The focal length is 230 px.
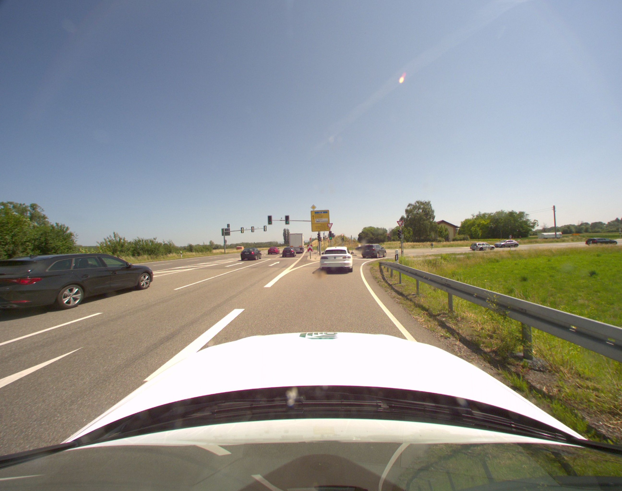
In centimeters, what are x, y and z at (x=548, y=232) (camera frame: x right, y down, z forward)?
(7424, -351, 7398)

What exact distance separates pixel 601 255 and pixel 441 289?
4209 centimetres

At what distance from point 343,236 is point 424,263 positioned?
56.1 m

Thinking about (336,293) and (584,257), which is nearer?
(336,293)

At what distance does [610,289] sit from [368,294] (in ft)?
55.1

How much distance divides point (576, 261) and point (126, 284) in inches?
1568

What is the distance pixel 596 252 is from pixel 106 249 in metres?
65.5

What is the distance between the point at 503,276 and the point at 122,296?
2495cm

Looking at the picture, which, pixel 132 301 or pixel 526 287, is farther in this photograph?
pixel 526 287

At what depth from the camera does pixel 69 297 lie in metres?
6.13

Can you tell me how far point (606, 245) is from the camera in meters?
35.5

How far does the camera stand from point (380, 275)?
37.8ft

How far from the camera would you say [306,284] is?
9.05m

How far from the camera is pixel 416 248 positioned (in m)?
52.3

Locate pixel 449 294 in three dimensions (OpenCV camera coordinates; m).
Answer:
(2.95, 1.08, 5.11)

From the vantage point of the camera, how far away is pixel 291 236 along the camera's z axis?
4477 centimetres

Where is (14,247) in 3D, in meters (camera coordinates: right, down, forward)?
(-21.53, 0.23, 16.68)

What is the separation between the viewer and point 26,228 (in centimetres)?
1748

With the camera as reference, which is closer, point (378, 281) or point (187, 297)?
point (187, 297)

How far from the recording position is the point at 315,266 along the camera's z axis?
1729cm

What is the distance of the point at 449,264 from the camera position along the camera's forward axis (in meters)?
25.2

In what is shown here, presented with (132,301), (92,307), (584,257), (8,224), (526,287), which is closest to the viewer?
(92,307)

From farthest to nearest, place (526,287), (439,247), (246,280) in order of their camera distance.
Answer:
1. (439,247)
2. (526,287)
3. (246,280)
